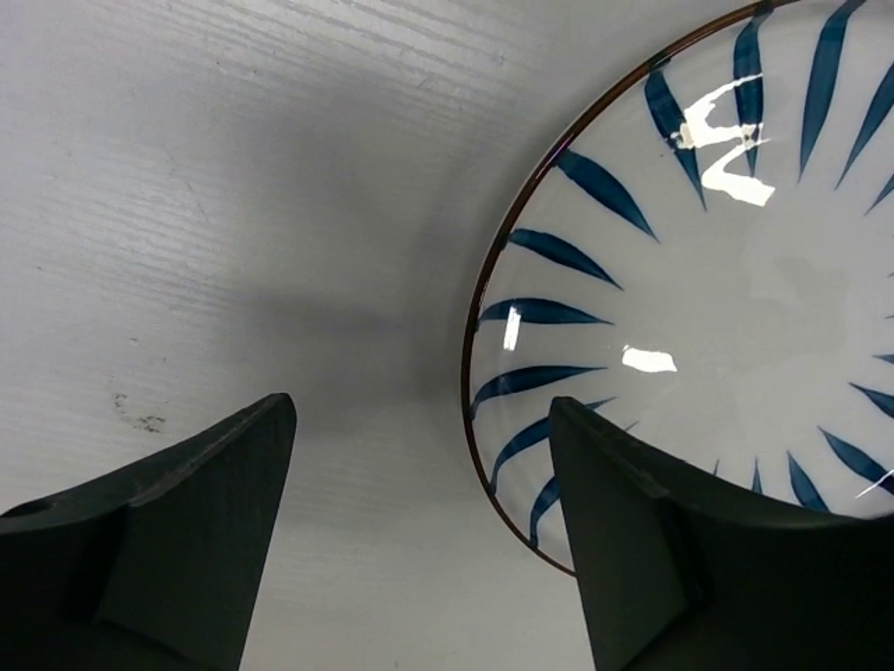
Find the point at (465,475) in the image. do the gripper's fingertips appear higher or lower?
higher
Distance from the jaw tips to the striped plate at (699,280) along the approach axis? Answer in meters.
0.046
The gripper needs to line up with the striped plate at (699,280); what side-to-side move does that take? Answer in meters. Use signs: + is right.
+0.088
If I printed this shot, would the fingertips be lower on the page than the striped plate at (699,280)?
yes
